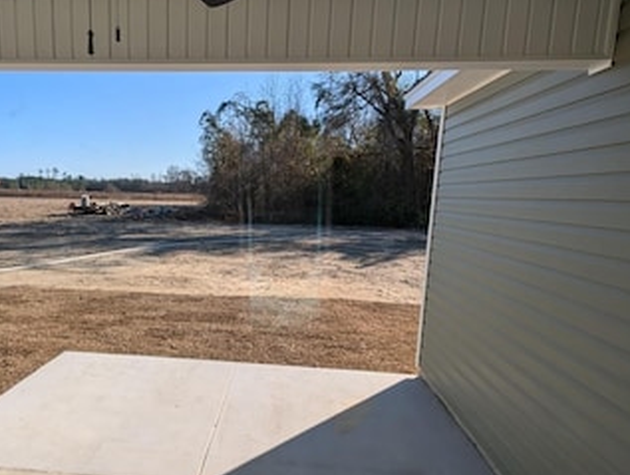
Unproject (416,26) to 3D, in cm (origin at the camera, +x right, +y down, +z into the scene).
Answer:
(39, -88, 213)

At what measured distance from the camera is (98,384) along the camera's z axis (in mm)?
3210

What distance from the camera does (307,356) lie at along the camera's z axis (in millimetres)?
4461

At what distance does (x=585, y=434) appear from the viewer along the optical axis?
78.3 inches

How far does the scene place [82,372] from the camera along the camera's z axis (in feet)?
11.1

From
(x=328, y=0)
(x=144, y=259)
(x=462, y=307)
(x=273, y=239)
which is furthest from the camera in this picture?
(x=273, y=239)

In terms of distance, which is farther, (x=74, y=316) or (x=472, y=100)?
(x=74, y=316)

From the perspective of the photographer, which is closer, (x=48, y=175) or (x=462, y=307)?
(x=462, y=307)

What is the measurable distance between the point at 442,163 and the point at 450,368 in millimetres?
1607

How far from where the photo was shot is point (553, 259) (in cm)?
231

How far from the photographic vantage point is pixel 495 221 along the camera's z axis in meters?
2.98

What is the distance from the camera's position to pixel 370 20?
2120mm

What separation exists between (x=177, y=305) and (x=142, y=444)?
11.4 ft

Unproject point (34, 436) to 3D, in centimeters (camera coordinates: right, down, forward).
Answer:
(-171, 122, 244)

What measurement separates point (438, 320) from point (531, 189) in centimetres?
146

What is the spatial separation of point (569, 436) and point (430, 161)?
11438 millimetres

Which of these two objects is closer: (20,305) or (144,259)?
(20,305)

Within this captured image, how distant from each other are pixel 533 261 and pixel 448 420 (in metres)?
1.37

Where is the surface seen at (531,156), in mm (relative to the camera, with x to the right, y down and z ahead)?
(1055, -392, 2625)

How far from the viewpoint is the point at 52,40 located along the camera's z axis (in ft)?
6.52

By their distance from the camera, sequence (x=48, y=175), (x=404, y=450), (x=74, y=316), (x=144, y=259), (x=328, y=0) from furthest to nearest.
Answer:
(x=48, y=175) → (x=144, y=259) → (x=74, y=316) → (x=404, y=450) → (x=328, y=0)

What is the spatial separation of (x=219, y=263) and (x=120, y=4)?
22.3 ft

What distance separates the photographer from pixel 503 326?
9.02 feet
